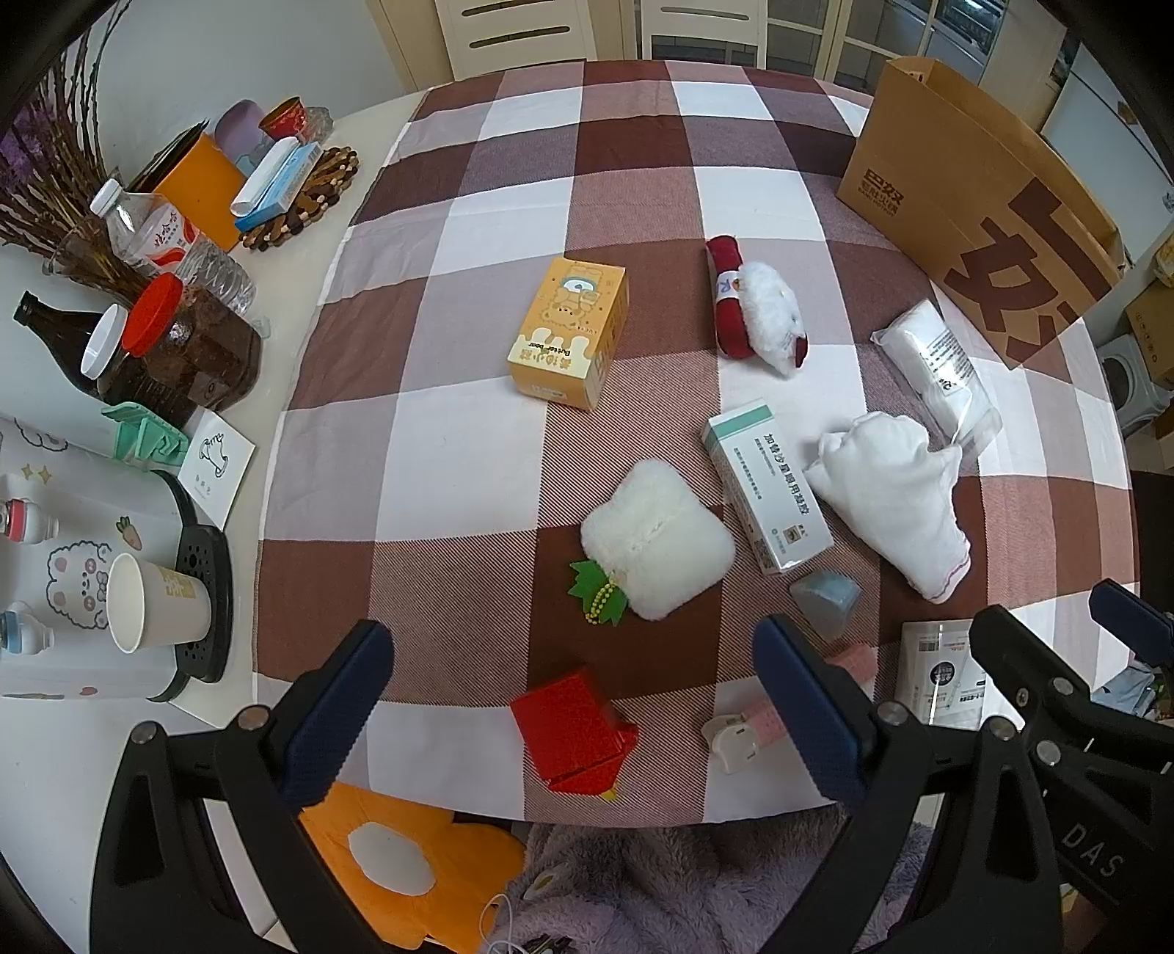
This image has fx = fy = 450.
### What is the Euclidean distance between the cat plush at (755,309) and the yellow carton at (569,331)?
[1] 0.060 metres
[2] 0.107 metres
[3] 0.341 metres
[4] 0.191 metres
[2]

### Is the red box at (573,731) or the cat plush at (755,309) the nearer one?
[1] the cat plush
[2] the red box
[2]

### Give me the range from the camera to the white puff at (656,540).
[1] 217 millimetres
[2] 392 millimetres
[1]

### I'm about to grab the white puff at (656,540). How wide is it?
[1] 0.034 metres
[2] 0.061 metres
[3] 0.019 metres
[2]

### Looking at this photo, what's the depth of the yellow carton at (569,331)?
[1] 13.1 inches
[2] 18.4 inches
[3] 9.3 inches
[3]

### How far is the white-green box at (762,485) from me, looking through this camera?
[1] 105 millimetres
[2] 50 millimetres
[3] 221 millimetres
[3]

